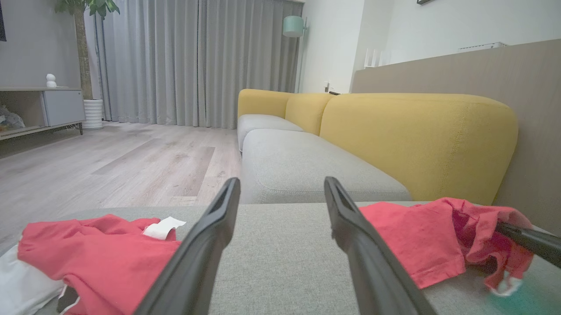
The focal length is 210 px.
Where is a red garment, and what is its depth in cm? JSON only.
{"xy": [439, 235], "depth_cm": 28.4}
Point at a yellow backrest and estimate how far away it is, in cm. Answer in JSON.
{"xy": [435, 138], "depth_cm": 73.3}
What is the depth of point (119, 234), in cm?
25.1
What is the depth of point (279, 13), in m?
3.225
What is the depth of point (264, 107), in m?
2.769
